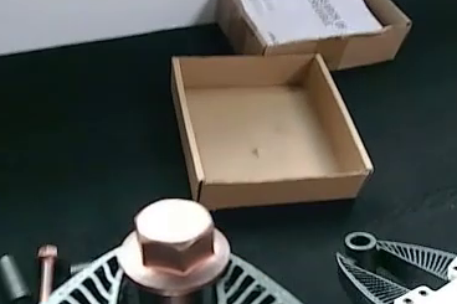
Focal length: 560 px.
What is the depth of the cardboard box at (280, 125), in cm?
53.1
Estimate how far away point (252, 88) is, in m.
0.586
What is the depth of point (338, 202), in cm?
51.7
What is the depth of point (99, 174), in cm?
48.5
